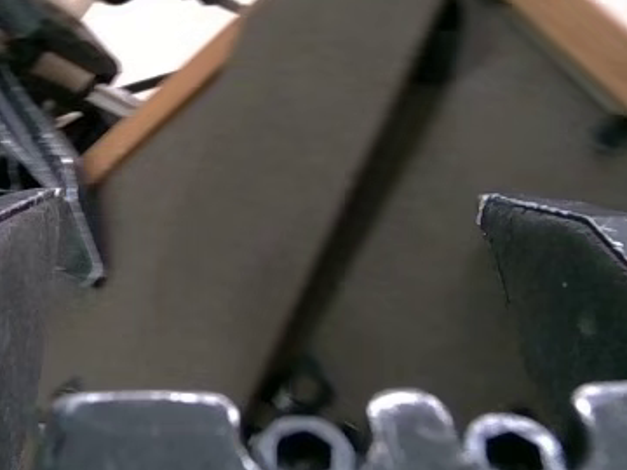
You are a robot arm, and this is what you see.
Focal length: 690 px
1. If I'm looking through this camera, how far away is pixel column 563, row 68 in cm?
14.1cm
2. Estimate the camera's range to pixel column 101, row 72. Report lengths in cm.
19.7cm
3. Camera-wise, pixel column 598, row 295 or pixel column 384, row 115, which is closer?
Pixel column 598, row 295
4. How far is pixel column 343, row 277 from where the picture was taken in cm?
14.6cm
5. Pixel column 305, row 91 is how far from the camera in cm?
15.3cm
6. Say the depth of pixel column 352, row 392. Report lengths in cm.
14.1cm
